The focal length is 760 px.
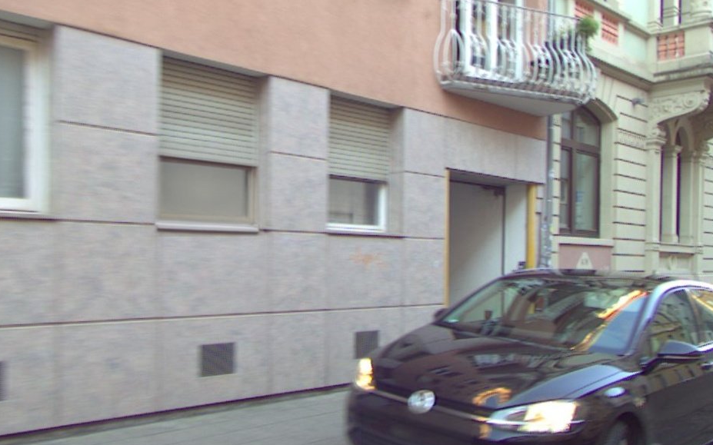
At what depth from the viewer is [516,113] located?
1092cm

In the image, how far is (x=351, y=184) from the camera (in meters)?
9.11

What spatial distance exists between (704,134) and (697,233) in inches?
73.9

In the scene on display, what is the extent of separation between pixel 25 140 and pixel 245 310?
248 centimetres

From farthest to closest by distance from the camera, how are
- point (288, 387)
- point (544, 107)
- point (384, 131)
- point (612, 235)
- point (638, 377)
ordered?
point (612, 235)
point (544, 107)
point (384, 131)
point (288, 387)
point (638, 377)

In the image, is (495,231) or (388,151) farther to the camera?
(495,231)

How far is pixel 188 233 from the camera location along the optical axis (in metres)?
6.46

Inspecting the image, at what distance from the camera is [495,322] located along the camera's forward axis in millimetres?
6731

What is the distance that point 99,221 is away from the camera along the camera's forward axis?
5778 mm

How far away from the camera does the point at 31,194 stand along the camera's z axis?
5552 millimetres

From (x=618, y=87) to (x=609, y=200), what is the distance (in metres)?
1.79

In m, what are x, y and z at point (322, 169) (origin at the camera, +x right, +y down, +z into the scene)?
(-0.36, -0.51, 7.85)

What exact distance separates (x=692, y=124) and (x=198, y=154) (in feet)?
41.0

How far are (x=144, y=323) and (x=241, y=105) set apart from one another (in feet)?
7.68

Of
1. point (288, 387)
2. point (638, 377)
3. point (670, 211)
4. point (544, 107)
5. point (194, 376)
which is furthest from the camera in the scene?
point (670, 211)

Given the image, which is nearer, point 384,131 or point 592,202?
point 384,131

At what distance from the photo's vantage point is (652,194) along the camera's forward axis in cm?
1482

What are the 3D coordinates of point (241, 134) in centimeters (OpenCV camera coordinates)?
(-111, -81, 730)

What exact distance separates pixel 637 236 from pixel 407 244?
683 centimetres

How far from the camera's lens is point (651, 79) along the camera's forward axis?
48.1ft

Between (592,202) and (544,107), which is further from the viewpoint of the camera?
(592,202)

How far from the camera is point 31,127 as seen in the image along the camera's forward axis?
559cm

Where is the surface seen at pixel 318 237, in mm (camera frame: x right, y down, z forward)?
(-401, 146, 7771)
